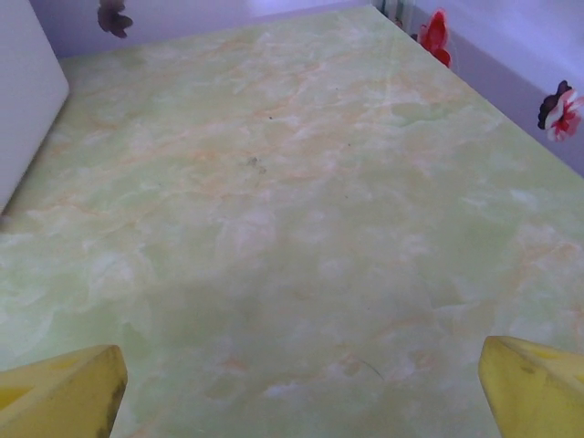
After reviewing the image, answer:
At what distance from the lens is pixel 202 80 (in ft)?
1.02

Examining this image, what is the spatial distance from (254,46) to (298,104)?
0.373 ft

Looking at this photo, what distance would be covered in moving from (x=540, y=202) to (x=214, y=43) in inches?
12.60

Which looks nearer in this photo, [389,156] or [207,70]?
[389,156]

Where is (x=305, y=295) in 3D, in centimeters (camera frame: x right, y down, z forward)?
(0.5, 3.7, 17.4)

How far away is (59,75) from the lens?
0.29 m

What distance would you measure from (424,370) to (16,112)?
27.8 cm

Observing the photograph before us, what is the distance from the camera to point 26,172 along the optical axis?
0.24 metres

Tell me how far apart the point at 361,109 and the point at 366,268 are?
0.14 meters

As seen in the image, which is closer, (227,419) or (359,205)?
(227,419)

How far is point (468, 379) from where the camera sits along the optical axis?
0.15 m

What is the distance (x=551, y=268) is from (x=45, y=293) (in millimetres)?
258

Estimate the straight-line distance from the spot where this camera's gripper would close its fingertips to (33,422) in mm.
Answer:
57

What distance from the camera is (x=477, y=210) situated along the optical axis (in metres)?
0.20

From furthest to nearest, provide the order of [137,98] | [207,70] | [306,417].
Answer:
[207,70] → [137,98] → [306,417]

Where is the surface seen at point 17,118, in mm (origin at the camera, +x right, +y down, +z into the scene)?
(-177, -65, 225)

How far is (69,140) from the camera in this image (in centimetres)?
26.4

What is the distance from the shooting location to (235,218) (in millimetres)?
208

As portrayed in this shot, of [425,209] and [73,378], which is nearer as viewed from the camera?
[73,378]

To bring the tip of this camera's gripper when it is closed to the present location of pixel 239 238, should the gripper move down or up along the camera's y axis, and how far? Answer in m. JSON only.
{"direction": "up", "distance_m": 0.026}

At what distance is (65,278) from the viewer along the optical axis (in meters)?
0.19

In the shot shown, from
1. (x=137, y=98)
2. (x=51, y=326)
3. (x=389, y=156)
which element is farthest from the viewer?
(x=137, y=98)

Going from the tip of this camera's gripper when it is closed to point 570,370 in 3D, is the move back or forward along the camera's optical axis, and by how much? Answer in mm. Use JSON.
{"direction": "back", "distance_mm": 22}

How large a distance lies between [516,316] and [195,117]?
0.805 feet

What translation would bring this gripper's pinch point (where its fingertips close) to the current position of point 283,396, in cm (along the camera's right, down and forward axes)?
(-0.6, 3.6, 5.2)

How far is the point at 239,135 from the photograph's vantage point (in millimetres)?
258

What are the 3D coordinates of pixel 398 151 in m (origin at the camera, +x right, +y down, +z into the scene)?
(0.070, -0.046, 0.239)
